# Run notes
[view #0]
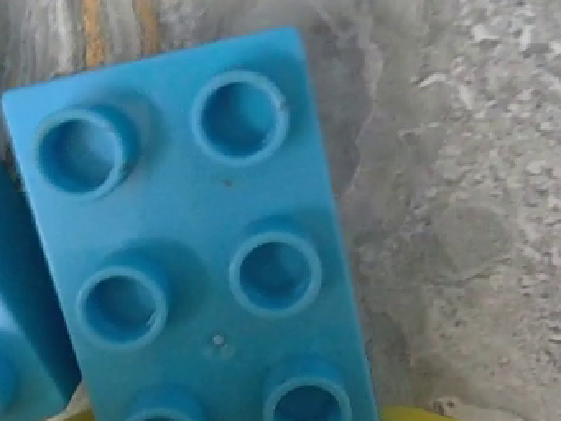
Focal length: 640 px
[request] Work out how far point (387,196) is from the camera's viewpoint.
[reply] 3.5 inches.
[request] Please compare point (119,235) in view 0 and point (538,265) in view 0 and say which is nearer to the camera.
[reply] Point (119,235) in view 0.
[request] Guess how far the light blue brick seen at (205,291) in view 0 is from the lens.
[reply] 2.7 inches.
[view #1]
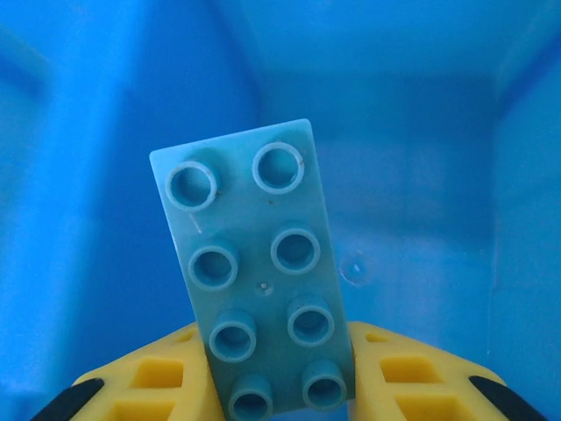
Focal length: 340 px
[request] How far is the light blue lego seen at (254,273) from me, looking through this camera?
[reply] 2.7 inches.
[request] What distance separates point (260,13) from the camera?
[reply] 6.2 inches.
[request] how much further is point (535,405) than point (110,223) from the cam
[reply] 1.2 inches.
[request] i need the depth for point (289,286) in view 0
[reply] 2.7 inches.
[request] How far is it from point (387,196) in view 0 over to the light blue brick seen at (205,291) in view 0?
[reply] 1.2 inches.
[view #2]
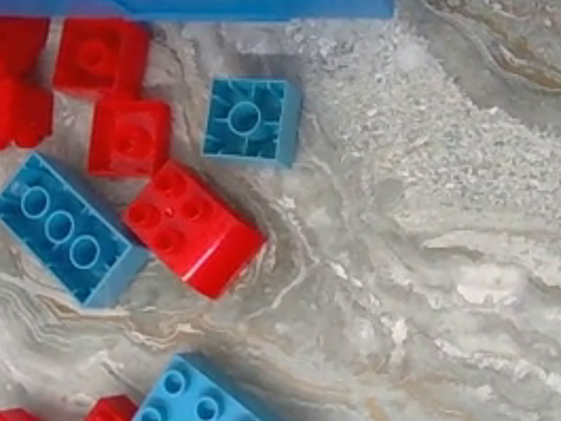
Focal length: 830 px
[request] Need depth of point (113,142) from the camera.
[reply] 13.6 inches.
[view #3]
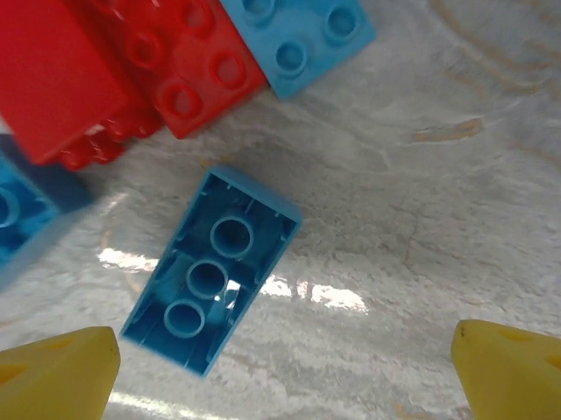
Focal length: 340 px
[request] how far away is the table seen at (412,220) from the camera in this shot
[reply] 4.9 inches.
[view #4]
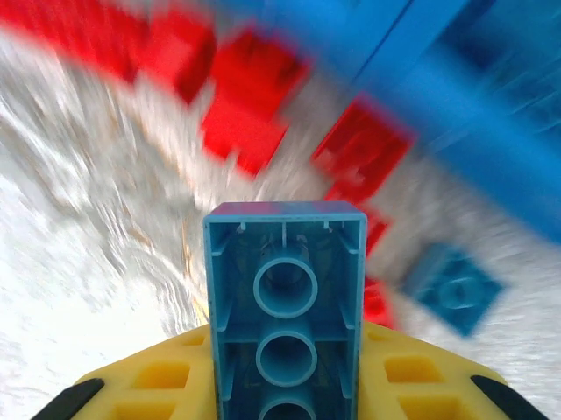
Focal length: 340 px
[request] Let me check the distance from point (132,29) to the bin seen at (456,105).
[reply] 5.2 inches.
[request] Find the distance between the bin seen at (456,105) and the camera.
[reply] 4.4 inches.
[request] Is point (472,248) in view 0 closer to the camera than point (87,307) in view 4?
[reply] Yes.
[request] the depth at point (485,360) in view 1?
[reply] 6.0 inches.
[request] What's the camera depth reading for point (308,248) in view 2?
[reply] 12.9 inches.
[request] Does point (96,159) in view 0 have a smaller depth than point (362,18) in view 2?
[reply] Yes.
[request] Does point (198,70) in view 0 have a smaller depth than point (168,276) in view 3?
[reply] Yes.
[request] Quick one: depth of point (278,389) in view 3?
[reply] 5.6 inches.
